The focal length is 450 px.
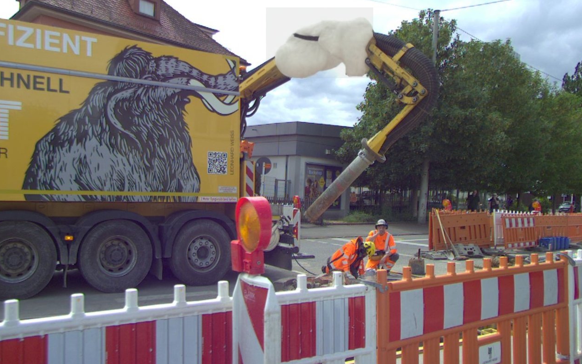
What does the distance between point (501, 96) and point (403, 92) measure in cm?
2367

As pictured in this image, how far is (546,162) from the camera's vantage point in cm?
3093

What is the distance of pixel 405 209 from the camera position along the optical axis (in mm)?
25219

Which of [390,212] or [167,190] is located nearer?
[167,190]

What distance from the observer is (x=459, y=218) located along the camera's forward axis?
523 inches

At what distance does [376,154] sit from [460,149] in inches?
628

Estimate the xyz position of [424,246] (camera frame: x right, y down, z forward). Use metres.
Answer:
(3.55, 1.68, 12.66)

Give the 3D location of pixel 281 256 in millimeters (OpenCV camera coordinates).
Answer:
(-177, 1309, 8262)

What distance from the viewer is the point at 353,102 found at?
1093 inches

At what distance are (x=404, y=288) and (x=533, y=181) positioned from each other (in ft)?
94.9

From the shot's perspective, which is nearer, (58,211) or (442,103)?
(58,211)

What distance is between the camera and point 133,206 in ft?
23.0

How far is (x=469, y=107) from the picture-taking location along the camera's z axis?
73.4 ft

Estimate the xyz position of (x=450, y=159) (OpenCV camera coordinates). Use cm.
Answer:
(766, -103, 2314)

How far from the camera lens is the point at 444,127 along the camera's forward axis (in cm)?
2268

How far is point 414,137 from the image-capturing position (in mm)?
21973

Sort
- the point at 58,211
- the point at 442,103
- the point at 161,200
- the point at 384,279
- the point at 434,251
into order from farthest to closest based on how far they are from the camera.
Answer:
the point at 442,103, the point at 434,251, the point at 384,279, the point at 161,200, the point at 58,211

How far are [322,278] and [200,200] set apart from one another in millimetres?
2418

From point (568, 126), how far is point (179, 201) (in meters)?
36.9

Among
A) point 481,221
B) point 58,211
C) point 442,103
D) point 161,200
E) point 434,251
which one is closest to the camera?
point 58,211

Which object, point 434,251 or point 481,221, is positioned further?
point 481,221

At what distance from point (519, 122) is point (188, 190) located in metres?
24.8

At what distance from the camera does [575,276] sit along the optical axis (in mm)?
3948
